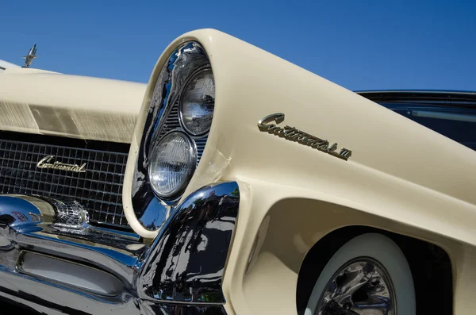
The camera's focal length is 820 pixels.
What depth does the camera see the headlight glass lens at (198,102) at (m)?

Maybe 1.76 m.

How far is the surface at (395,248) from where the picture was taken (m)?

About 1.81 m.

From the camera, how far is the surface at (150,169) (m)?

Estimated at 1.80 m.

What is the distance between the camera and the continental script badge at (301,136) (m)?

About 1.71 m.

